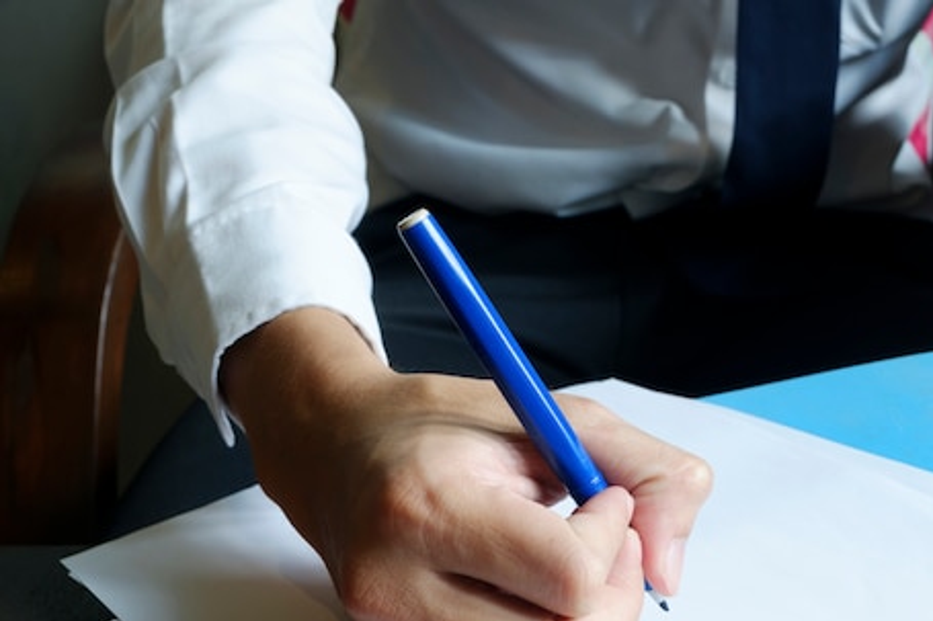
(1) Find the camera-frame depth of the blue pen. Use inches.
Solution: 25 inches
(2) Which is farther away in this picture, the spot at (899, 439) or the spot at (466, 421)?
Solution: the spot at (899, 439)
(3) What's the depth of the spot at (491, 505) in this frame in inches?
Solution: 24 inches
